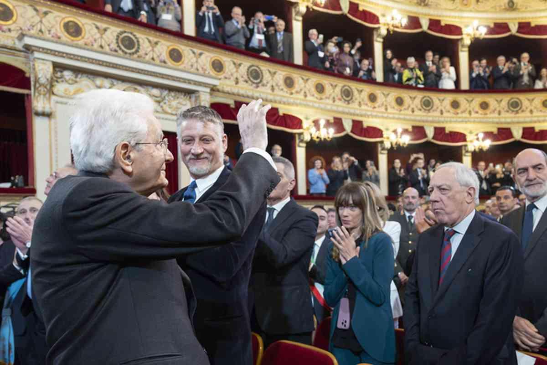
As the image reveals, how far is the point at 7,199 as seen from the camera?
5.41 meters

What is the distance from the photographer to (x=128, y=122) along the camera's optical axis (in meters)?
1.10

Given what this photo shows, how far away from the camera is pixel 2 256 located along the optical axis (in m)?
3.13

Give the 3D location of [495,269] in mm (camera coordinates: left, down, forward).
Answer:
(-949, 374, 1903)

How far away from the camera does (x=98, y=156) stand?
1088 millimetres

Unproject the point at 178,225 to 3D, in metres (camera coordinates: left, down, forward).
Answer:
(0.21, 0.09, 0.99)

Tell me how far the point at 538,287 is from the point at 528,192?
0.56 meters

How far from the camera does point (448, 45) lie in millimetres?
13672

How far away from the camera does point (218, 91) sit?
8.27 metres

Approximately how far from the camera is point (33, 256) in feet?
3.49

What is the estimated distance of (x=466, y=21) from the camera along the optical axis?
1344cm

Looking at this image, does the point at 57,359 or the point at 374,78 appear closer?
the point at 57,359

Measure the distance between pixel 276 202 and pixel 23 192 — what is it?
169 inches

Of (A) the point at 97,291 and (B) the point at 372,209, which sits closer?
(A) the point at 97,291

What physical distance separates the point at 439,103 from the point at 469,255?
11.4 metres

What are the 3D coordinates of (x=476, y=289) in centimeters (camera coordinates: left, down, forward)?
(-88, 46, 192)

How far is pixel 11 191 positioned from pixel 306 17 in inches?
341

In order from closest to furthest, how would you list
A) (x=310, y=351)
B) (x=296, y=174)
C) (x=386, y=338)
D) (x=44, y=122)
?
(x=310, y=351)
(x=386, y=338)
(x=44, y=122)
(x=296, y=174)

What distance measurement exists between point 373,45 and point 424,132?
2.80 meters

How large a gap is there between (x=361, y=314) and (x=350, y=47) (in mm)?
10431

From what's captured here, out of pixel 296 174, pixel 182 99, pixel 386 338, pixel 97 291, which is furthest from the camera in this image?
pixel 296 174

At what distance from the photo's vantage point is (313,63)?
1050 centimetres

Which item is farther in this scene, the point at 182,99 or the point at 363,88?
the point at 363,88
